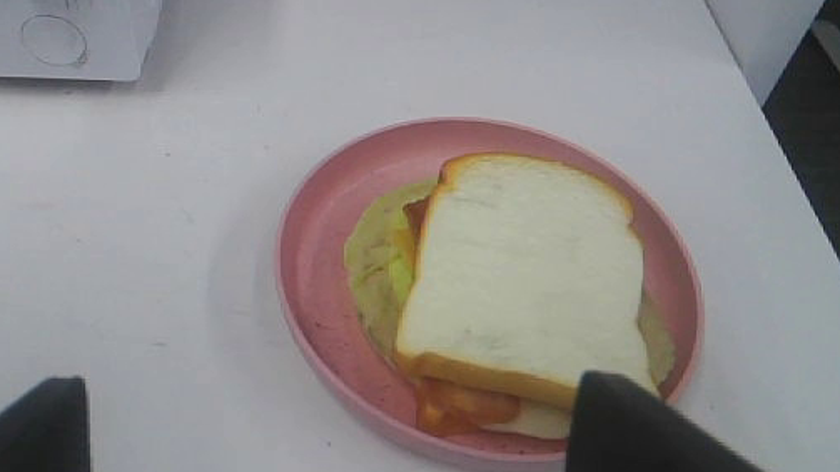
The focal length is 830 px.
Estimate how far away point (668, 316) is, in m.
0.416
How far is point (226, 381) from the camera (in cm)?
40.2
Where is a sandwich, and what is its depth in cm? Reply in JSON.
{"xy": [495, 271], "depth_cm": 38.5}
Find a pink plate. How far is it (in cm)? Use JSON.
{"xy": [391, 157], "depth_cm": 48.3}
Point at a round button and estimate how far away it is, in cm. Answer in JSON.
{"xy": [54, 40], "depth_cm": 49.1}
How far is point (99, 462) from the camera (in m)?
0.372
